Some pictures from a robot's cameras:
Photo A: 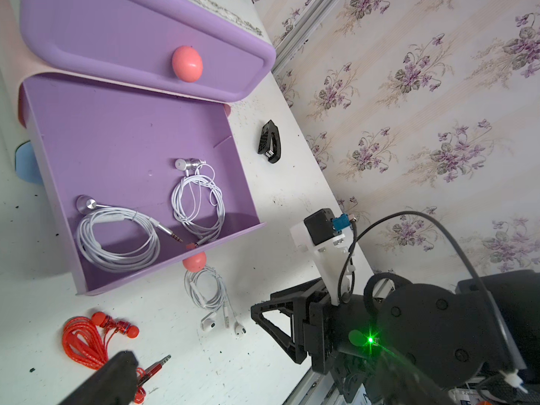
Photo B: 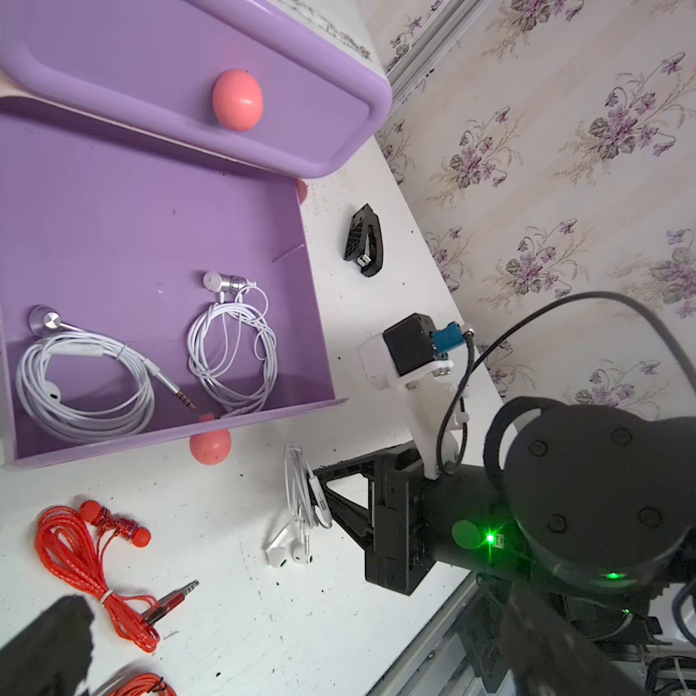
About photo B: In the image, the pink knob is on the left.
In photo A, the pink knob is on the left.
